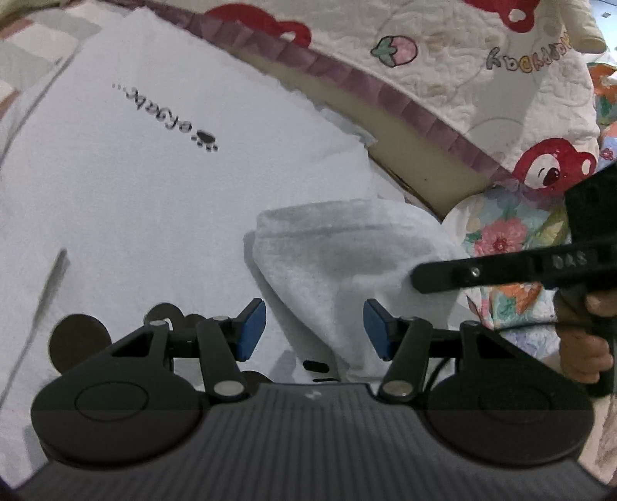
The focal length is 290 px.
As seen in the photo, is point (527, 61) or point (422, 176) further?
point (422, 176)

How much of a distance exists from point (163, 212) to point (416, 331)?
0.212 meters

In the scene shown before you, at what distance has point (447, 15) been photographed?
1.102 feet

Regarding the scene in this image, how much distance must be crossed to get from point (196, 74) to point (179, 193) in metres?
0.220

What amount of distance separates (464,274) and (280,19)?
1.521 feet

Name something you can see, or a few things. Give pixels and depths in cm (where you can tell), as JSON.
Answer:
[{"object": "white shirt", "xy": [154, 185], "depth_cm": 22.4}, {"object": "quilt", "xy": [482, 77], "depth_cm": 40.6}, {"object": "sleeve", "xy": [347, 262]}]

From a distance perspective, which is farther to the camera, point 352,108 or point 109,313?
point 352,108

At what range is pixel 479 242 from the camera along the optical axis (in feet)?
2.113

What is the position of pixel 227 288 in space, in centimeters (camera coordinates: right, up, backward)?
(-6.9, -4.2, -22.6)

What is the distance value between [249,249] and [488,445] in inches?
9.57

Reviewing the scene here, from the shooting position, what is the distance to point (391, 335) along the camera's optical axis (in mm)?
101

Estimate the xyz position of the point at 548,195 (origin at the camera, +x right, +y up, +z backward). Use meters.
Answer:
(0.572, 0.099, -0.516)

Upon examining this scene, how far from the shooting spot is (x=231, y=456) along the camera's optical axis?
4.0 cm

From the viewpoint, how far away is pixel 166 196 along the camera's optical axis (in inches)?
8.94

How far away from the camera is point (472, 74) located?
0.406m

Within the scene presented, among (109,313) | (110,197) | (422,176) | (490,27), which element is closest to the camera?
(109,313)

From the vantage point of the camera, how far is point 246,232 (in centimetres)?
26.7

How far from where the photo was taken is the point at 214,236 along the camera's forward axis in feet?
0.793
